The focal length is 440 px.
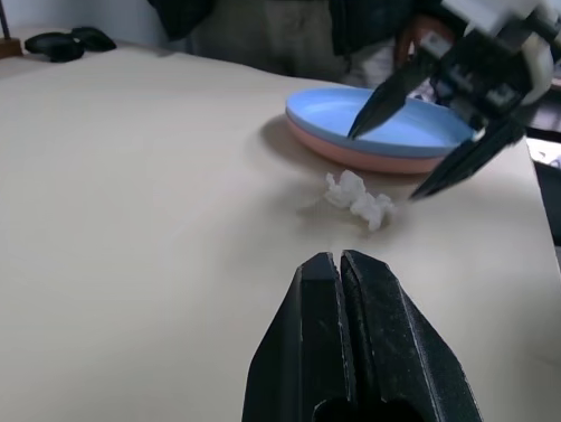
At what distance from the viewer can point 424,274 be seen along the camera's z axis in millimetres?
274

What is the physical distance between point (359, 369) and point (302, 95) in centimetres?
46.5

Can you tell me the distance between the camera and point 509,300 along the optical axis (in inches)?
10.26

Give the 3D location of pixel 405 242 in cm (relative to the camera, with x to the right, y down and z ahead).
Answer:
(8.7, 2.2, 30.2)

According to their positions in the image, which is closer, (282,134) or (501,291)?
(501,291)

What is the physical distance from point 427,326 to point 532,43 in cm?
25.0

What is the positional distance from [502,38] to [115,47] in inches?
27.91

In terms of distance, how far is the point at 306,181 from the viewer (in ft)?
1.195

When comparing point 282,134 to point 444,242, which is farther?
point 282,134

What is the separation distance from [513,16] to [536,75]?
0.122 ft

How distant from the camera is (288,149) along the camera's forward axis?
418mm

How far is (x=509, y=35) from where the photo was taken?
255mm

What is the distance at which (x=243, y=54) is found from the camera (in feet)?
2.773

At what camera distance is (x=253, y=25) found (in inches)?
32.37

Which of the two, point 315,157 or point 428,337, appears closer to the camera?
point 428,337

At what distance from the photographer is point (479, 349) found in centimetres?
22.5

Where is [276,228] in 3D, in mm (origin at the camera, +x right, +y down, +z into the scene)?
(-2, 13, 306)

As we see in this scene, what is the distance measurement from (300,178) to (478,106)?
14.9 cm

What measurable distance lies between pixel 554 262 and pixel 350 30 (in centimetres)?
57.2

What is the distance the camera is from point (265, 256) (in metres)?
0.278

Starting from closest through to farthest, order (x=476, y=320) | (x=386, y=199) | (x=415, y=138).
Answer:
(x=476, y=320)
(x=386, y=199)
(x=415, y=138)

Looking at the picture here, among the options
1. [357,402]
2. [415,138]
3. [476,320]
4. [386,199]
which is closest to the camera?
[357,402]

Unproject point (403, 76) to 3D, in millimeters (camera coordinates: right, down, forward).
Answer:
(87, -94, 307)
